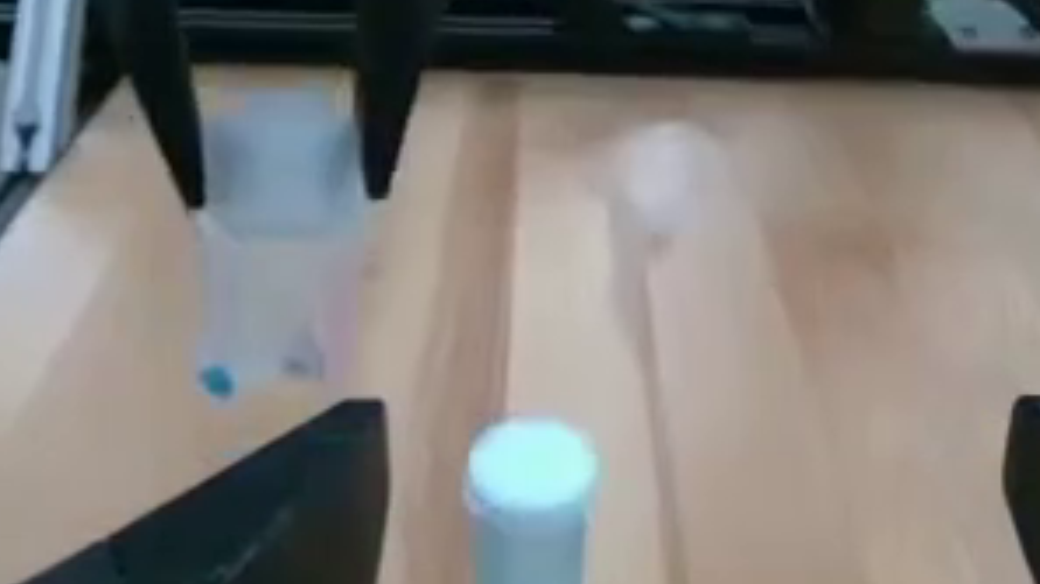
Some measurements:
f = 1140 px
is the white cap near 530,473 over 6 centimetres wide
No.
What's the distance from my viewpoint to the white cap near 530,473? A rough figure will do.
23 centimetres.
